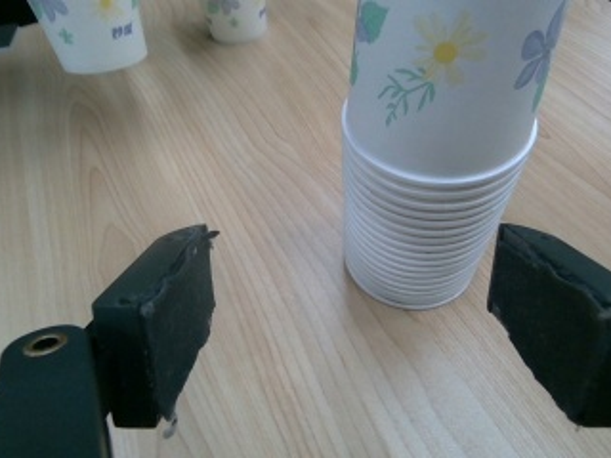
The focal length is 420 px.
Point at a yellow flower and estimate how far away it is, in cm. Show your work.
Pixel: (445, 48)
Endpoints: (417, 48), (482, 48)
Apparent span = 482 - 417 = 65 px
Physical span ≈ 1.6 cm
Depth = focal length · physical span / apparent span = 420 · 1.6 / 65 = 10.3 cm
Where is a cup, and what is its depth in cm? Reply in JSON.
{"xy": [92, 29], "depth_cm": 24.0}
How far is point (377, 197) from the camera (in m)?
0.157
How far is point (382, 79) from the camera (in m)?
0.123
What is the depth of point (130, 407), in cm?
6.6
